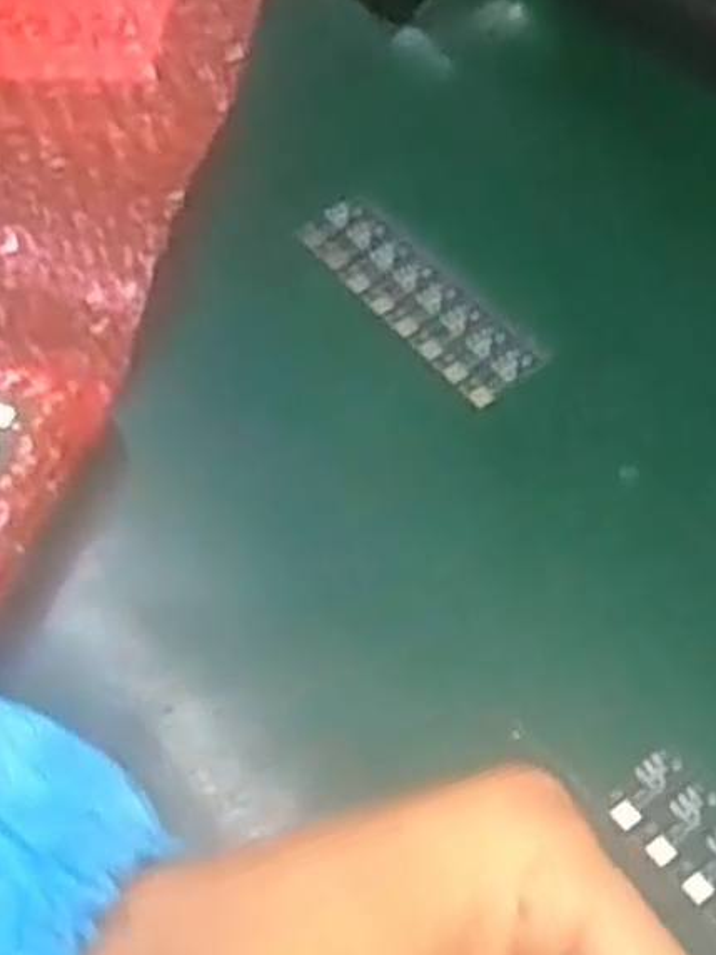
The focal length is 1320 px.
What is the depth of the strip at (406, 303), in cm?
40.1
